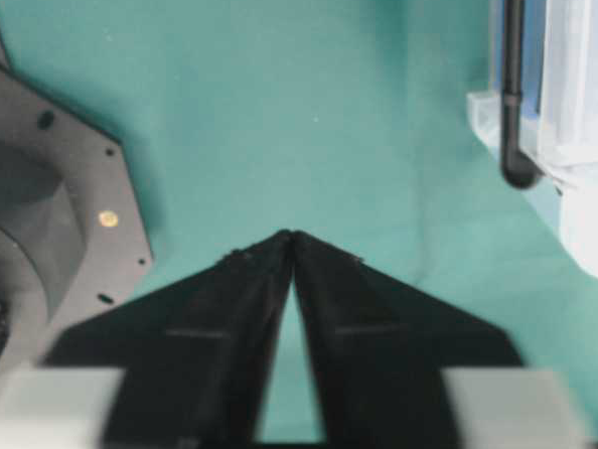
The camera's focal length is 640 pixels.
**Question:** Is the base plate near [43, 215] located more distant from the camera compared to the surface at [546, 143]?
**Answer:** Yes

